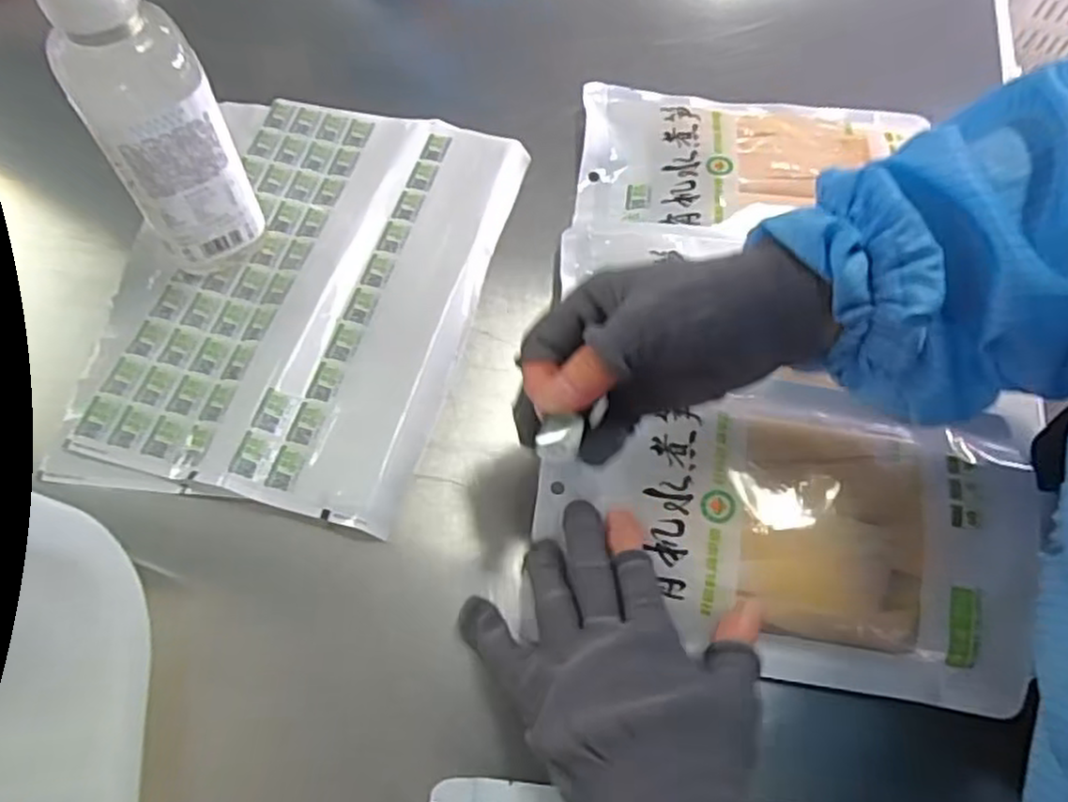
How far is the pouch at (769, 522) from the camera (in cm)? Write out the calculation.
Edge pixels: (534, 506), (1040, 554)
True size ≈ 26.9 cm
Size in the image = sqrt((1040 - 534)^2 + (554 - 506)^2) = 508 px
Focal length ≈ 710 px
Depth = focal length * true size / size in the image = 710 * 26.9 / 508 = 37.6 cm
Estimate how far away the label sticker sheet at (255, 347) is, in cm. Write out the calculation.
Edge pixels: (360, 112), (224, 498)
True size ≈ 25.5 cm
Size in the image = sqrt((360 - 224)^2 + (498 - 112)^2) = 409 px
Depth = focal length * true size / size in the image = 710 * 25.5 / 409 = 44.3 cm
